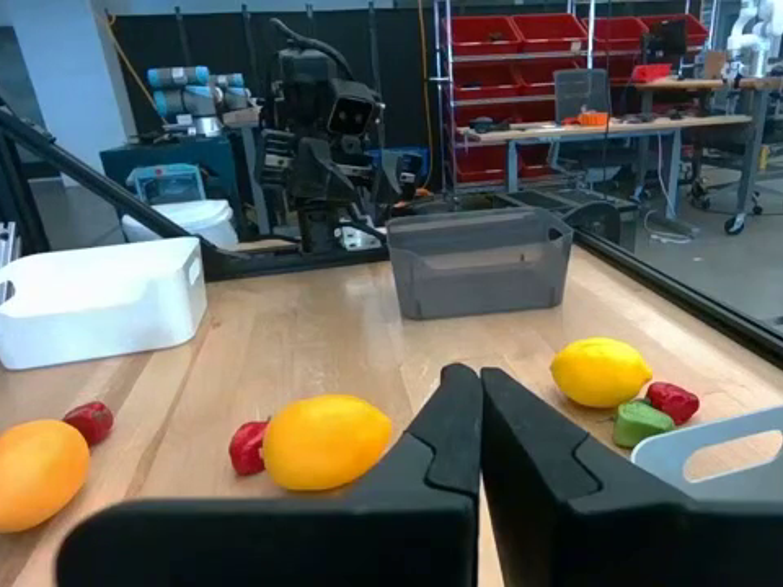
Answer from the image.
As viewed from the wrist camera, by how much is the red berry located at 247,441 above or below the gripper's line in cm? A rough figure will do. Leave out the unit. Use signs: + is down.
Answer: +16
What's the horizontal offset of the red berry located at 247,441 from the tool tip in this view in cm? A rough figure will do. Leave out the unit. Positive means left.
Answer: +14
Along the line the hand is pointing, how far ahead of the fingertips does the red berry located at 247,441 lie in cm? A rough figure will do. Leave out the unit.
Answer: 20
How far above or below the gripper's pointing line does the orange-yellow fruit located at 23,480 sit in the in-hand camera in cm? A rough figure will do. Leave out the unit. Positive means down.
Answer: +15
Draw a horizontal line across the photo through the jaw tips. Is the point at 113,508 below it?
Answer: yes
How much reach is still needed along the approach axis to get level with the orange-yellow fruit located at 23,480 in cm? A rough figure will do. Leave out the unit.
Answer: 15
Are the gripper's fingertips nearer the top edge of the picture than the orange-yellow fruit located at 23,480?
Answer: yes
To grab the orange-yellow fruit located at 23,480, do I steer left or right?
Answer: left
